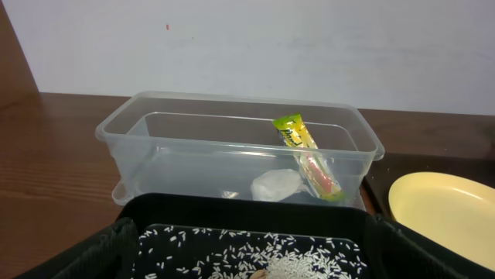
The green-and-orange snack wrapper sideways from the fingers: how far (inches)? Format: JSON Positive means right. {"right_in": 2.2}
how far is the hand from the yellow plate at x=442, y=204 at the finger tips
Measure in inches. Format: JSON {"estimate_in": 14.0}
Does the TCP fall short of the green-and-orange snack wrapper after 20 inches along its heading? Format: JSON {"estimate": false}
